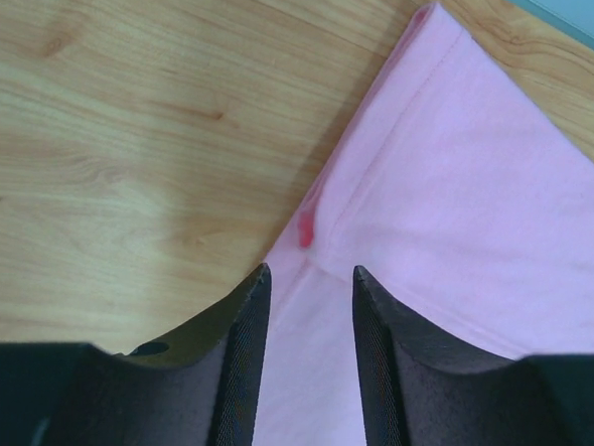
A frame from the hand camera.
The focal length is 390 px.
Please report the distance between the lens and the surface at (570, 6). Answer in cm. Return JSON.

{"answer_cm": 20.1}

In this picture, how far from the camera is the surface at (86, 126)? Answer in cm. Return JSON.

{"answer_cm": 15.0}

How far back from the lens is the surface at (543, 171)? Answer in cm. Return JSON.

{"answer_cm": 20.7}

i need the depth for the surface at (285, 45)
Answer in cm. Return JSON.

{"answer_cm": 16.2}

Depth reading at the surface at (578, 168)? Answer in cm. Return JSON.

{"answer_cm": 21.2}

